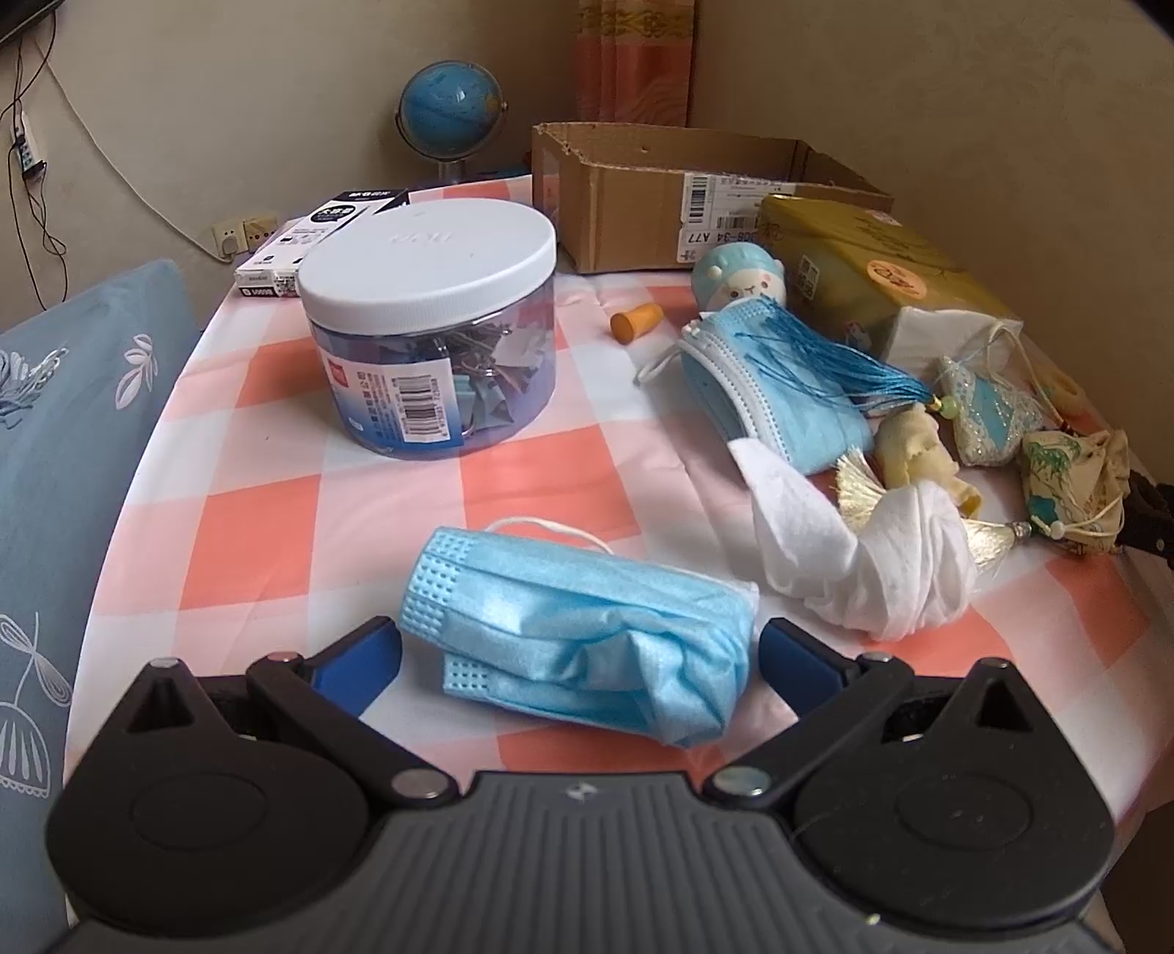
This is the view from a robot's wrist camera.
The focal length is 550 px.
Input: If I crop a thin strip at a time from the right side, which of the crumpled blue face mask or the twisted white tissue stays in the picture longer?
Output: The crumpled blue face mask
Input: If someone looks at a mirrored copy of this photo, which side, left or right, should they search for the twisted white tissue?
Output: Left
